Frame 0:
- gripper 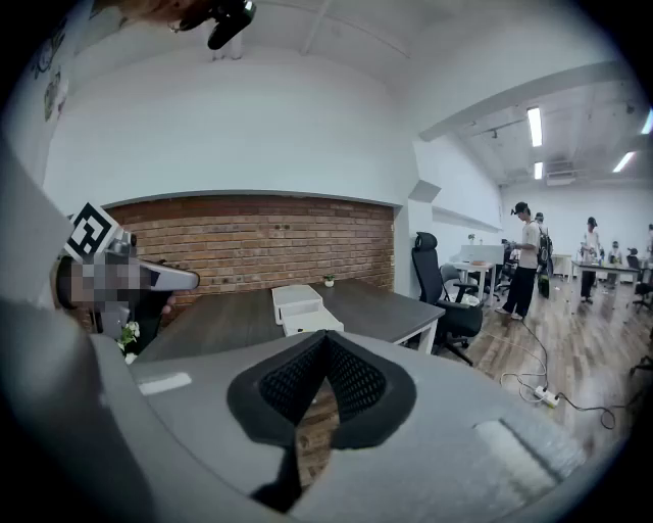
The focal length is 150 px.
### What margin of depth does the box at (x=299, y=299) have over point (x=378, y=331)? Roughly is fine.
118 mm

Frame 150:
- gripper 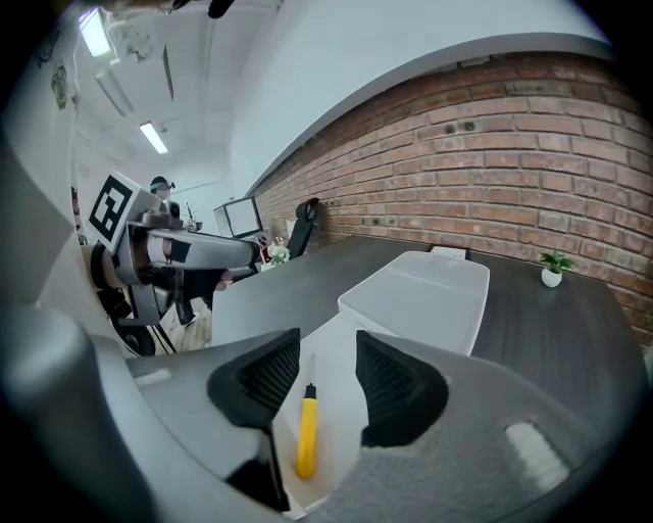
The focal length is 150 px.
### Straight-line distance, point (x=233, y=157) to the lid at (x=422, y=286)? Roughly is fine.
3763 mm

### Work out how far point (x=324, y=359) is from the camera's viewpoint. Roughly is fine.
217 mm

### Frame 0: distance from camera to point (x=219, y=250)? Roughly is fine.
909 mm

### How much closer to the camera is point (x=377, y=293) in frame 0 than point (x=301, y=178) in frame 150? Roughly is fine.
282 mm

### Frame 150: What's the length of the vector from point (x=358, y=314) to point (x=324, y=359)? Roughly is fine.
94 mm

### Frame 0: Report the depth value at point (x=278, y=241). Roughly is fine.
1053 mm

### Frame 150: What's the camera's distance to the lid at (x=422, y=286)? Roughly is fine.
232 mm

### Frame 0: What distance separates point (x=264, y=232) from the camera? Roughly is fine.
1015 mm

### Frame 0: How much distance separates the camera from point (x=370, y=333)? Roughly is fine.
486 mm

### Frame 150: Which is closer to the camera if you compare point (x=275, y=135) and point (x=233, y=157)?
point (x=275, y=135)

